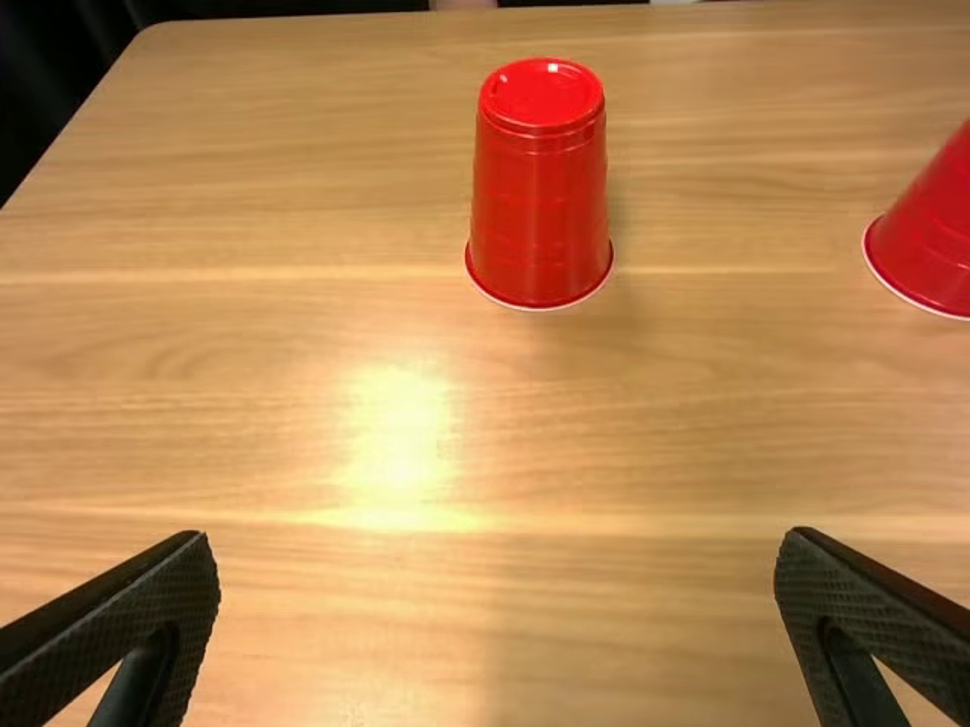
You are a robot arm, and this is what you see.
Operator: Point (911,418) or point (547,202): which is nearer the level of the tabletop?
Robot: point (911,418)
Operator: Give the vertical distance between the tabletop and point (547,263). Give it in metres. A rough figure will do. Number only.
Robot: 0.03
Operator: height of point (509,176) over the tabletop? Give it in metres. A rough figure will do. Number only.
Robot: 0.09
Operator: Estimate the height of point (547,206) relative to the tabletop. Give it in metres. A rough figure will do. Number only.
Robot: 0.07
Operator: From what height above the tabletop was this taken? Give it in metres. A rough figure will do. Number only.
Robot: 0.28
